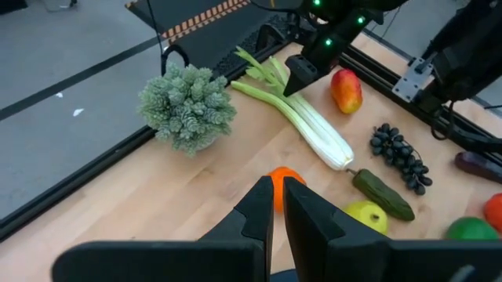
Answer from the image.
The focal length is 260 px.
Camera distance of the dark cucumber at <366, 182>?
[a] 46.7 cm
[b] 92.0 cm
a
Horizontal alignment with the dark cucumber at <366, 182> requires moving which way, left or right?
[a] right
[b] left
a
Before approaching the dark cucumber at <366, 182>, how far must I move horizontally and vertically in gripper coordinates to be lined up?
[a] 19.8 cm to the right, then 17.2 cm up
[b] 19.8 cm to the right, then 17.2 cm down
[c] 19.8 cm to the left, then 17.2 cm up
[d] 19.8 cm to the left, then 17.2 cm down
b
